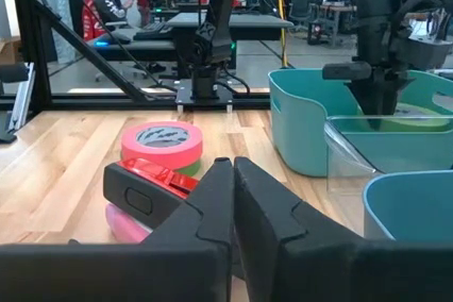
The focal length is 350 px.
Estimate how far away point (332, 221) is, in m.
0.066
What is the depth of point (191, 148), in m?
0.480
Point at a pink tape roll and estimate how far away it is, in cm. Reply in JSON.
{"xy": [163, 141], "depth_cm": 49.3}
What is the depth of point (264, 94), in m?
0.822
